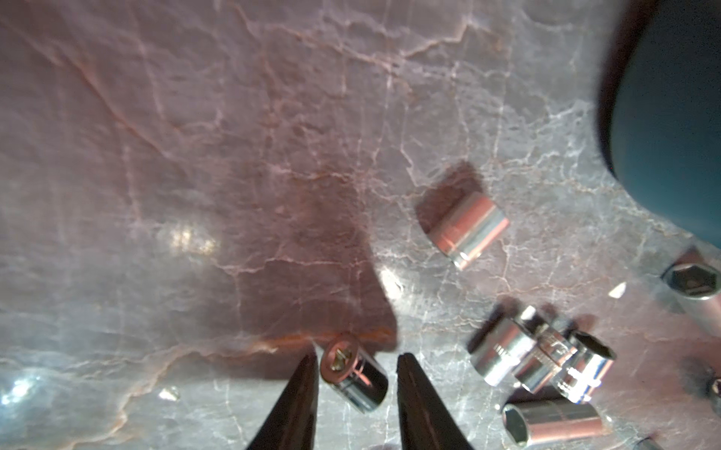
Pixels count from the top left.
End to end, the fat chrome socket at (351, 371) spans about 2.5 cm.
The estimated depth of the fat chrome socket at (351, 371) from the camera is 8.1 cm.
